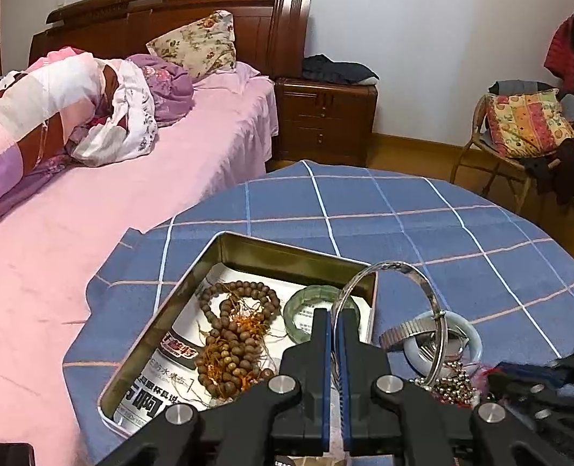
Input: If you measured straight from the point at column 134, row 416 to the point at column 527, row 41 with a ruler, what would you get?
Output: about 2.59 meters
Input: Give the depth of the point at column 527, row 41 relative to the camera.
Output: about 1.52 meters
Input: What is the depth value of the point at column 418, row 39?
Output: about 1.69 meters
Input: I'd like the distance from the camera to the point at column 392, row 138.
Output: about 2.13 meters
